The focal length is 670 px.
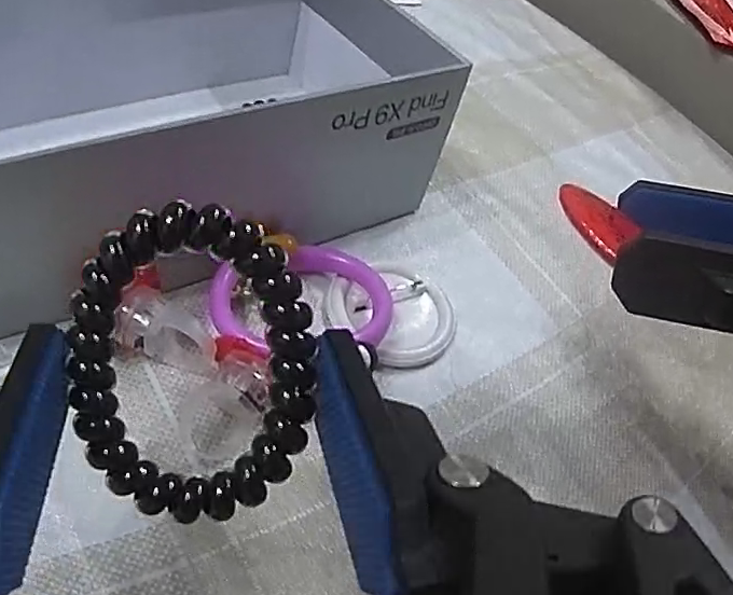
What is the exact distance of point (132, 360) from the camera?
0.177m

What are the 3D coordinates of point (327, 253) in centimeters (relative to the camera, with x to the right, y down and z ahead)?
(-1.3, -1.4, 21.2)

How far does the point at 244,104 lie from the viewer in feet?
0.889

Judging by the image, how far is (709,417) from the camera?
223 mm

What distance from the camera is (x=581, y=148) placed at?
316 mm

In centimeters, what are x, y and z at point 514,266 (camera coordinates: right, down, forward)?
(5.6, -1.0, 24.6)

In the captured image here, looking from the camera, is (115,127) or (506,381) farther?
(115,127)

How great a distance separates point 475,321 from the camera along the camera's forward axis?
0.223 meters

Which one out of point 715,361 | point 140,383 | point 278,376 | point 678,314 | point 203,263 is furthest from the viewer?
point 715,361

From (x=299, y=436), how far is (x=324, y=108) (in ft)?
0.313

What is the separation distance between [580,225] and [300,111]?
79 mm

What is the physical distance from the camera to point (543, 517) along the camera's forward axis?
80mm

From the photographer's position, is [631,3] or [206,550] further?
[631,3]

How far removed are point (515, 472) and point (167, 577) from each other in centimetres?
10.0

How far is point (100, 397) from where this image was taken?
0.107m

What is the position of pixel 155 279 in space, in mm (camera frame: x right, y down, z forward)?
(-59, -4, 182)

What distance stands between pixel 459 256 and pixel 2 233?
15.7cm

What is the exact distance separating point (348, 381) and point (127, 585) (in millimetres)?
80

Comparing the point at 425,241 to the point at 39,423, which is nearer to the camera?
the point at 39,423

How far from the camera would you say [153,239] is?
0.112 meters

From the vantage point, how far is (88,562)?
13.8 cm

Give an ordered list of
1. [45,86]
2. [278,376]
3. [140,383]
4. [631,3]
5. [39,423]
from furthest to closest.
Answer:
[631,3]
[45,86]
[140,383]
[278,376]
[39,423]

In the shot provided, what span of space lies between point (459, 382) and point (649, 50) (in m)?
0.304
